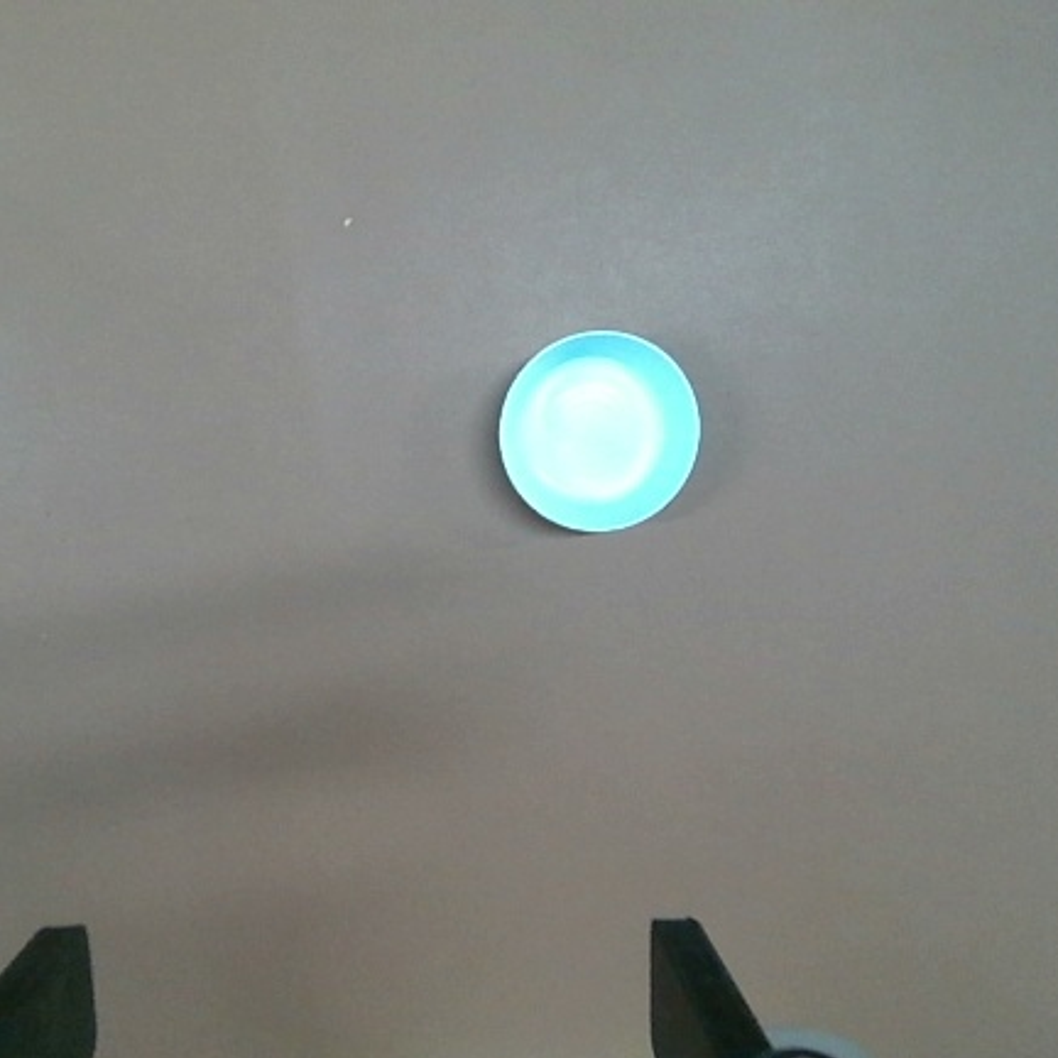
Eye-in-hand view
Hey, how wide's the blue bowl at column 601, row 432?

12.5 cm.

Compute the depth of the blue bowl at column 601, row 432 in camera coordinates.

60.9 cm.

